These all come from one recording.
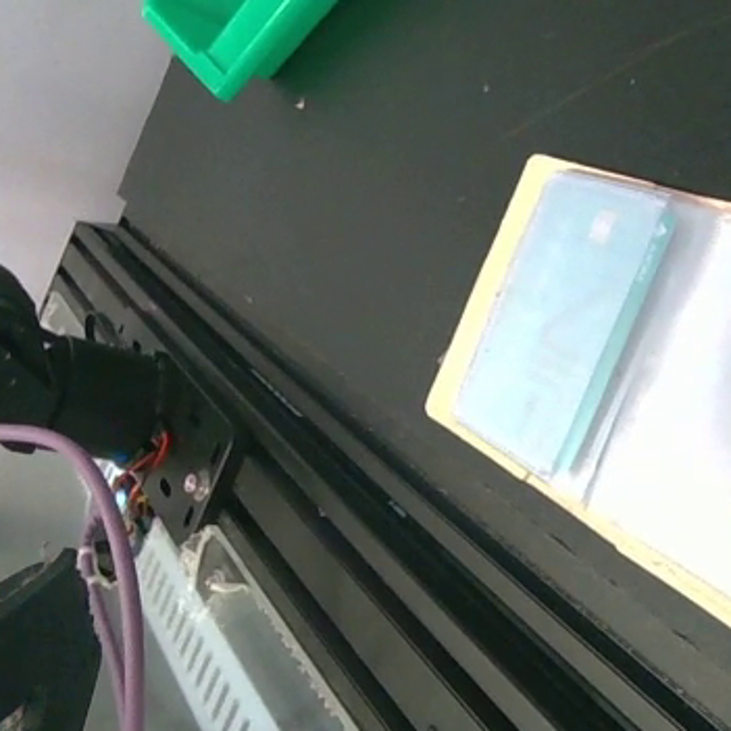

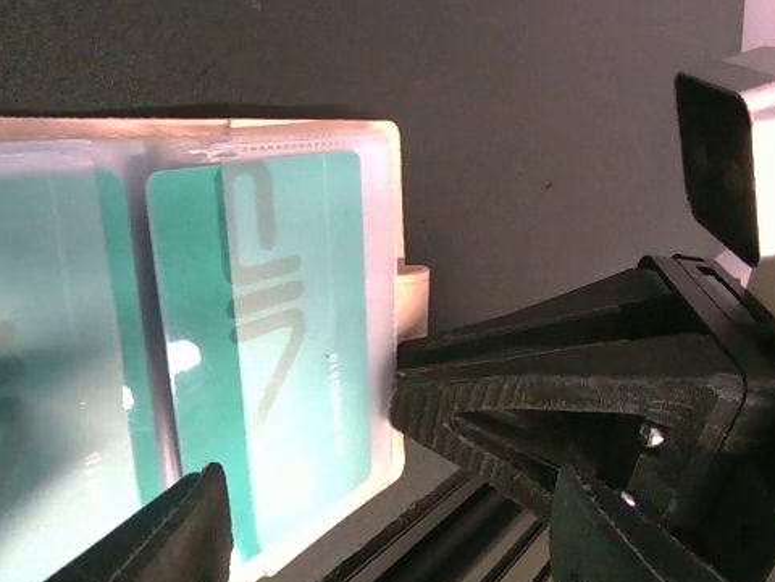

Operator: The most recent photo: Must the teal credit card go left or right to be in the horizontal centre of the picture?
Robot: Right
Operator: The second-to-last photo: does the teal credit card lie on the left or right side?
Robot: Right
